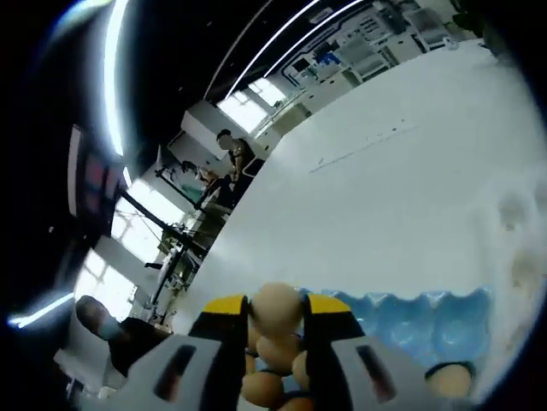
(1) What's the z-distance of the surface at <383, 137> from the camera?
(A) 61.4 centimetres
(B) 29.3 centimetres
(C) 14.0 centimetres
Solution: B
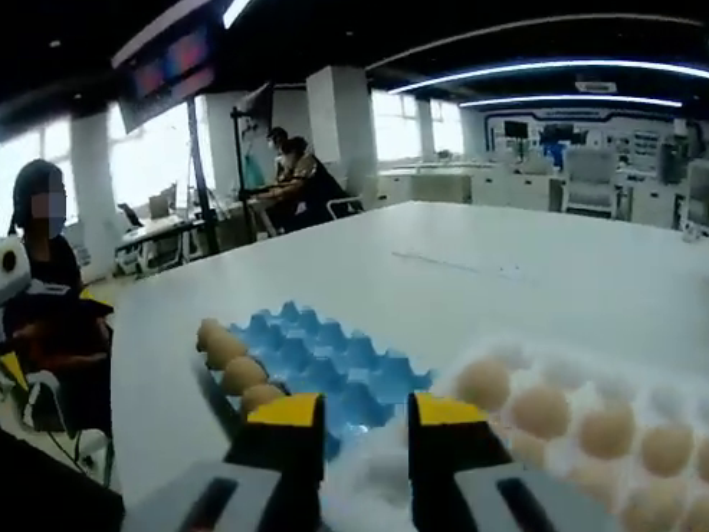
(2) What's the z-distance of the surface at <357, 137> from the camera?
(A) 294.2 centimetres
(B) 674.2 centimetres
(C) 445.3 centimetres
(D) 194.3 centimetres
Solution: C
